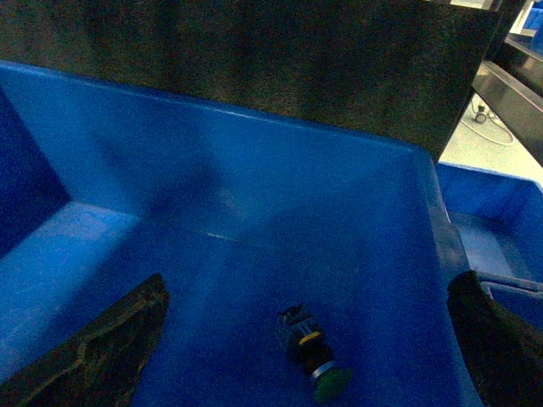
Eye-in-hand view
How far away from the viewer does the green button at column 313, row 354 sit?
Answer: 11.2in
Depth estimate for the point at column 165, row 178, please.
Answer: 14.6in
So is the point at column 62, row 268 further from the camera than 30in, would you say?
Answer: no
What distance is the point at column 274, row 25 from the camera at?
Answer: 10.8in
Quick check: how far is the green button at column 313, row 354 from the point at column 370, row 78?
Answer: 9.2in
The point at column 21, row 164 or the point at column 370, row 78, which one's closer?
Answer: the point at column 370, row 78
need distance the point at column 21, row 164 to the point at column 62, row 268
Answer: 5.4in
